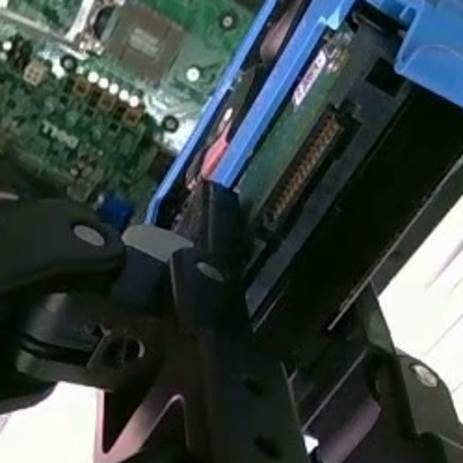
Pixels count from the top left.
1. In this image, is the processor chip @ (x=147, y=41) narrower than 0.84in?
no
2. i need the depth for the processor chip @ (x=147, y=41)
No need to be exact. Tell me briefly.
18in or so.
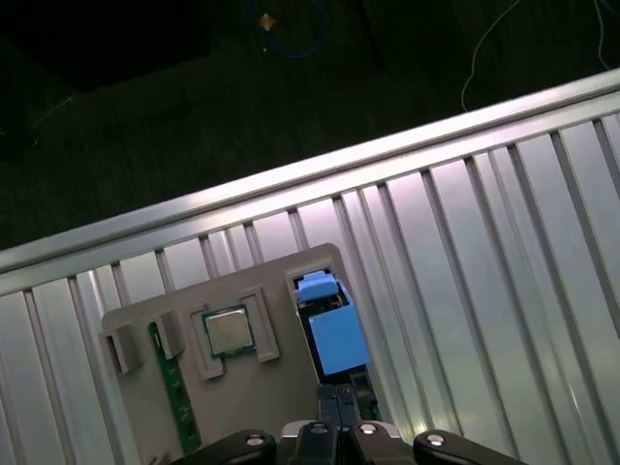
3. i need the depth for the processor chip
No need to be exact. Tell me briefly.
12in or so.
